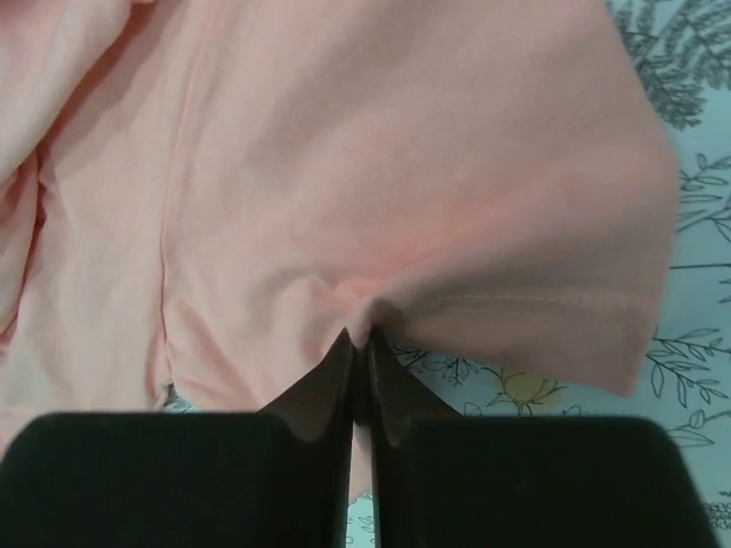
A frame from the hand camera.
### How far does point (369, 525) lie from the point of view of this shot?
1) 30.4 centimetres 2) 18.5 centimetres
2

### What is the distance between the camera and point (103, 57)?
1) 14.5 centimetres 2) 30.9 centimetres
1

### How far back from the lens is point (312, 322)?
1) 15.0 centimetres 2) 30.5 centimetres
1

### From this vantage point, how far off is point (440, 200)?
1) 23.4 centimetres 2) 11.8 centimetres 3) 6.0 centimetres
2

